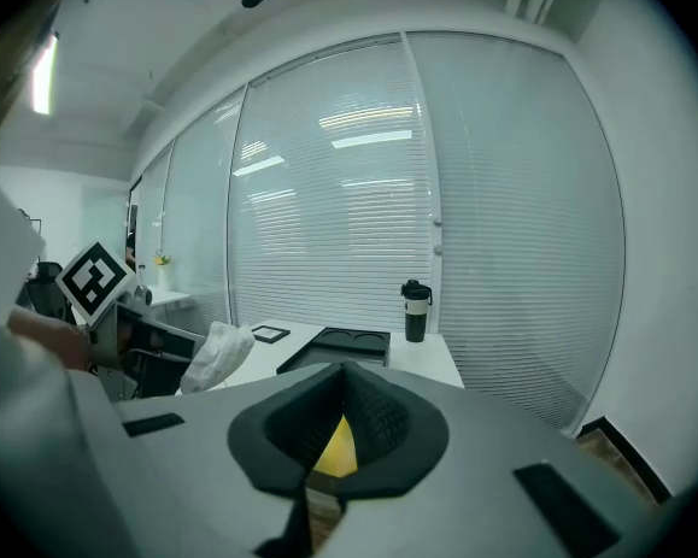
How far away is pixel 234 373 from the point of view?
0.403 metres

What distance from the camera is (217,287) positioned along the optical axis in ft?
3.222

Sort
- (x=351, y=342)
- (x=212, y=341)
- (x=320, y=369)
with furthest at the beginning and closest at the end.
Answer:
1. (x=351, y=342)
2. (x=212, y=341)
3. (x=320, y=369)

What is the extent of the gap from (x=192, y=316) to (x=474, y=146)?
1972 millimetres

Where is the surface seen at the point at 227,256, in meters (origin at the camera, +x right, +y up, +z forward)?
(-0.693, 0.127, 0.920)

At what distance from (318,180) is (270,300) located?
612 mm

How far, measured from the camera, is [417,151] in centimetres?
58.8

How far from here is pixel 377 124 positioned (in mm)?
616

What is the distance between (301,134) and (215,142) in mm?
782

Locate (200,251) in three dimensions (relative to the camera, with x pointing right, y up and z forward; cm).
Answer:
(-99.4, 17.9, 101.5)

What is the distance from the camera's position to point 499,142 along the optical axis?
1.584 feet

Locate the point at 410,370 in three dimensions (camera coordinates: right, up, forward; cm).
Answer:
(15.6, -23.4, 42.6)

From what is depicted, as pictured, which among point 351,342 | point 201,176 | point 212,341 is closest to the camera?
point 212,341

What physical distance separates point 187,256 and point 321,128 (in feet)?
4.118

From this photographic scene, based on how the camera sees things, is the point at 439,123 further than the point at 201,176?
No

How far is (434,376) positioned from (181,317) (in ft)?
5.973

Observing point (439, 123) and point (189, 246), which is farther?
point (189, 246)

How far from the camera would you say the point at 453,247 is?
1.972 ft

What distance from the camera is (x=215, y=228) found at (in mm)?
945

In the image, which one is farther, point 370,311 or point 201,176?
point 201,176

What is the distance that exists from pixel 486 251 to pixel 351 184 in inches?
22.65

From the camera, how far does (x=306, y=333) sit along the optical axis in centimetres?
69.8

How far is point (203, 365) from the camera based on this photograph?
144 mm
